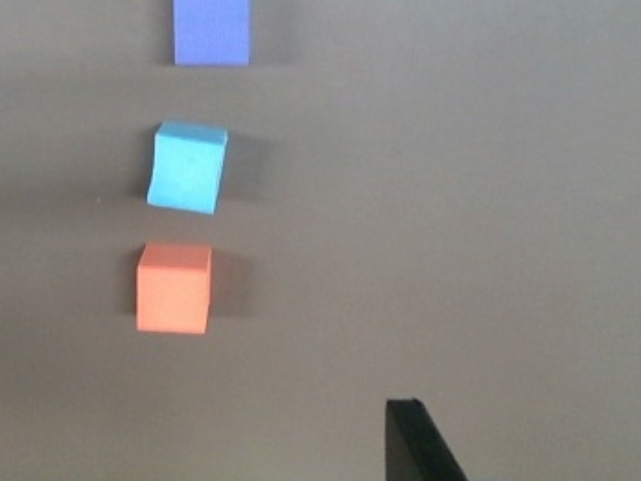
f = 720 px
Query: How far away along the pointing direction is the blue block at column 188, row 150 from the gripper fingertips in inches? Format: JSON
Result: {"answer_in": 17.7}
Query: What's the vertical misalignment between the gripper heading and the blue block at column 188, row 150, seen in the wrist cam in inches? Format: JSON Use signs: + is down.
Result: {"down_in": -0.4}
